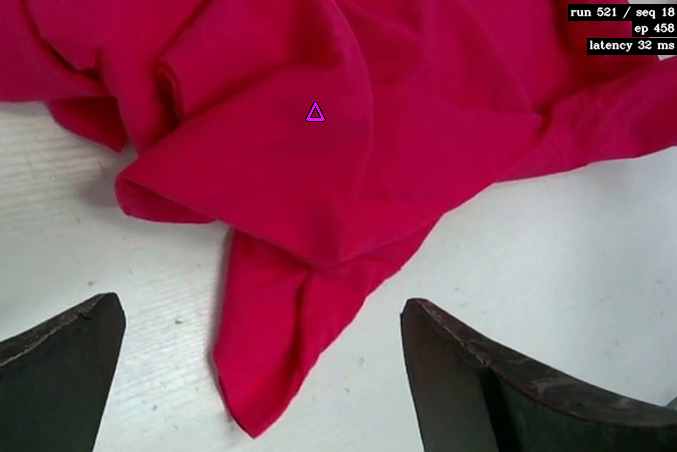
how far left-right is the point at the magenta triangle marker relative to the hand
About 2.1 cm right.
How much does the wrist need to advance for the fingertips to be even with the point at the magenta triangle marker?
That'd be 11.0 cm.
